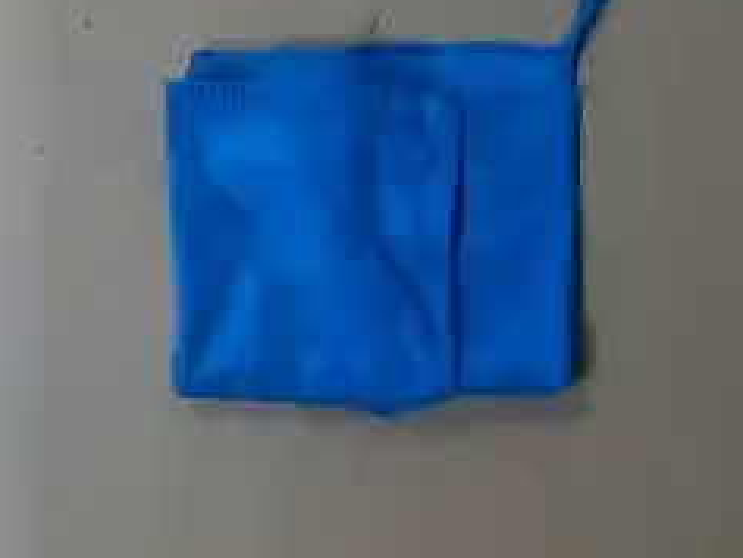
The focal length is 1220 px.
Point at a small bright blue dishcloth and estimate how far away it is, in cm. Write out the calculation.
Position in the image: (374, 195)
Edge pixels: (170, 175), (578, 175)
Apparent size = 578 − 170 = 408 px
Actual size ≈ 16.9 cm
Depth = focal length × actual size / apparent size = 1220 × 16.9 / 408 = 50.5 cm
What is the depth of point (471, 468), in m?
0.533
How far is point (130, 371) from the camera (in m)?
0.531
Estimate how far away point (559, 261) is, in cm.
50.7
